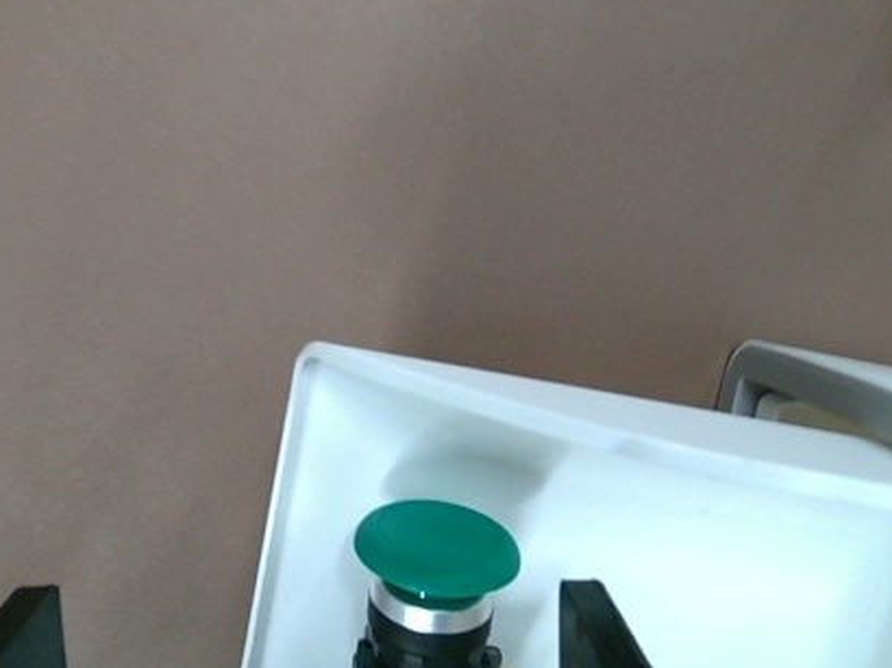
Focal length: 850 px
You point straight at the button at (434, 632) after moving 0.026 m right and 0.018 m down.
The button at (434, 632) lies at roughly 0.185 m from the camera.
